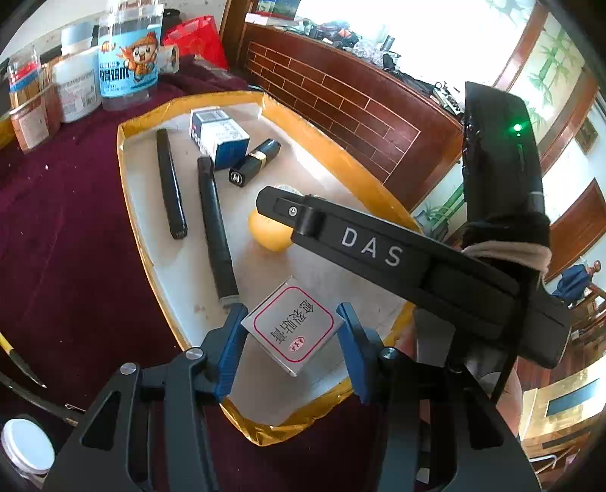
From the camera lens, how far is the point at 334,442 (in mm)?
115

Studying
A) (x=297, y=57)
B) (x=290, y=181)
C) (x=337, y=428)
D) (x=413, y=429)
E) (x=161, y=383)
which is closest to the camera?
(x=413, y=429)

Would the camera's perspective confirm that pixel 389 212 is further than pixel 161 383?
Yes

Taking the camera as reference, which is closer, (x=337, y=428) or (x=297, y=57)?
(x=337, y=428)

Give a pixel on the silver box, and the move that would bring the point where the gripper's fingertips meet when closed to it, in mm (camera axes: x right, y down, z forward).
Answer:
(294, 326), offset (1, -2, -34)

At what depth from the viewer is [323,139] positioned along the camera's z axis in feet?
0.721

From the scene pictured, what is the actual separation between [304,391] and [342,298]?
0.253 ft

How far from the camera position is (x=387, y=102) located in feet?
2.039

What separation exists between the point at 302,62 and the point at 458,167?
73.2 centimetres

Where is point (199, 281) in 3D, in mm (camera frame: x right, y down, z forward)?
(-63, 22, 151)

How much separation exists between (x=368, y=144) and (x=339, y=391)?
2.762 ft

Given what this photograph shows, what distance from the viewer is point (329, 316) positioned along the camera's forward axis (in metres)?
0.100

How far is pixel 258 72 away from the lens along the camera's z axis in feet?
2.952

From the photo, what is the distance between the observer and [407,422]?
4.3cm

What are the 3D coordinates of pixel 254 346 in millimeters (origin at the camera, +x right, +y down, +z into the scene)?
(-24, 63, 140)

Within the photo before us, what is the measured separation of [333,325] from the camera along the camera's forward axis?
0.098m

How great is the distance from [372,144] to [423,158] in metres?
0.195

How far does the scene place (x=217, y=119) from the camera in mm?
204
